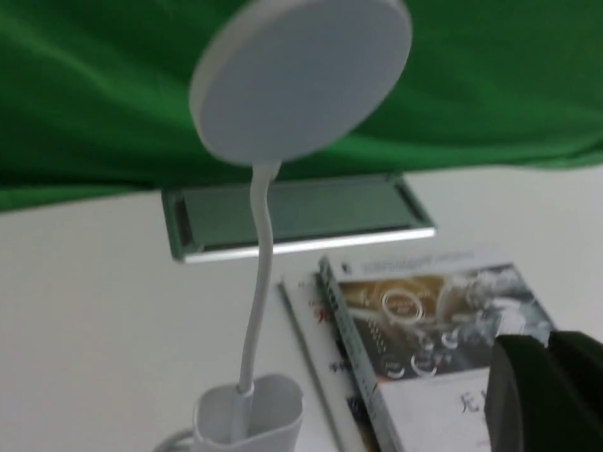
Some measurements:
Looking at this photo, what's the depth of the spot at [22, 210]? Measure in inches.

23.0 inches

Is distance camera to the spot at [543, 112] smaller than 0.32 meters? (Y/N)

N

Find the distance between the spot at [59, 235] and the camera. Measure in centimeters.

56.4 centimeters

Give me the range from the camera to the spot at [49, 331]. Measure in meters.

0.481 meters

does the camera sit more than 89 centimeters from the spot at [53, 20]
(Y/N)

N

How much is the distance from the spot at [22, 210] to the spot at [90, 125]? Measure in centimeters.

11.6 centimeters

